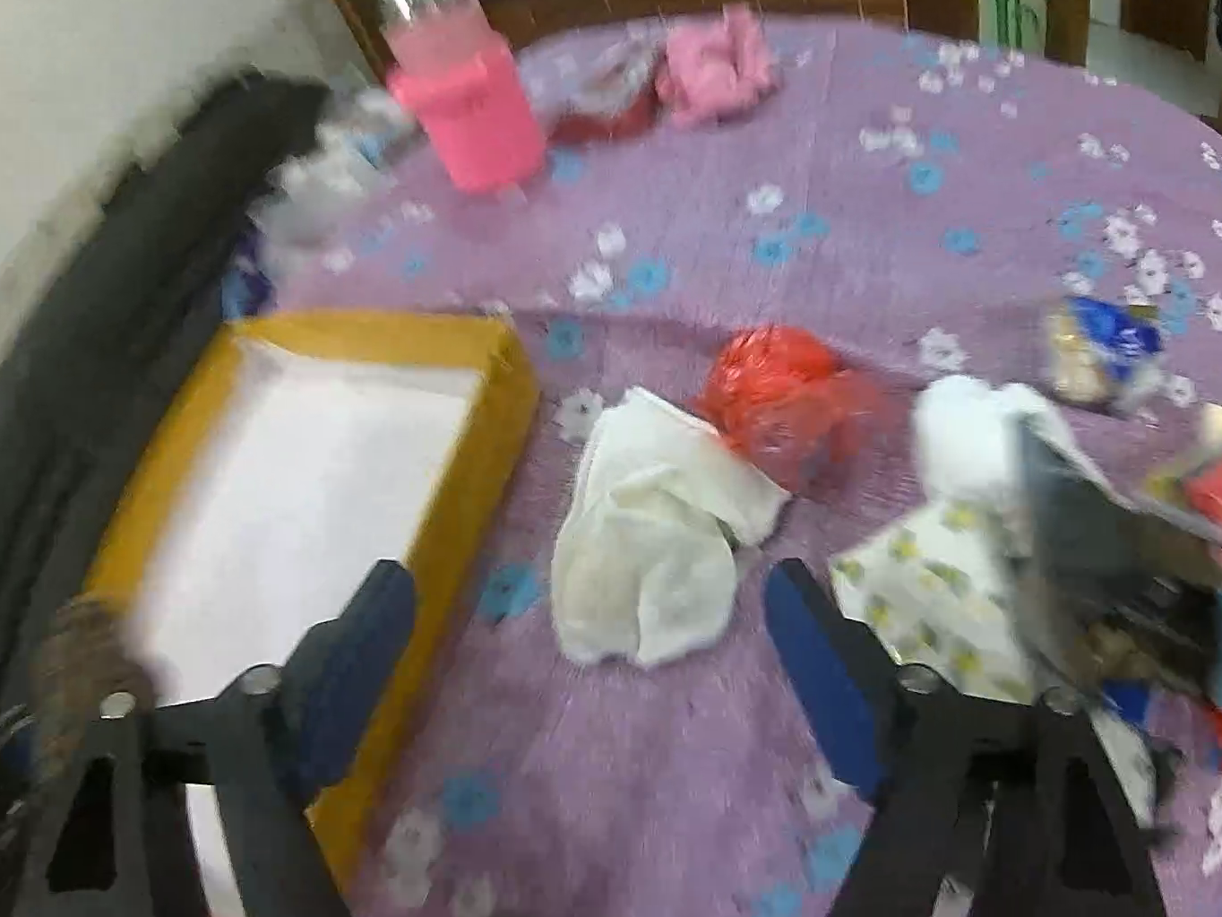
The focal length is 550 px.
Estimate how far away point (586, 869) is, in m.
0.131
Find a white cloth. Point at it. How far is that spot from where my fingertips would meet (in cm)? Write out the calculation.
Where the fingertips would meet: at (591, 571), depth ≈ 12.9 cm
White cloth: at (642, 566), depth ≈ 16.5 cm
Ahead = object depth - fingertip depth = 16.5 - 12.9 = 3.6 cm
Right of the fingertips ≈ 1.6 cm
Down from the fingertips ≈ 0.8 cm
Straight-line distance = sqrt(ahead^2 + right^2 + down^2) = sqrt(3.6^2 + 1.6^2 + 0.8^2) = 4.0 cm
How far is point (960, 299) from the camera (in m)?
0.205
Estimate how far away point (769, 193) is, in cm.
28.0
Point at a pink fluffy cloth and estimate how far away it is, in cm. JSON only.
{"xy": [717, 68], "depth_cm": 33.2}
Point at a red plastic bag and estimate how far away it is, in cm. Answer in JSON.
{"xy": [782, 400], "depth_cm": 17.2}
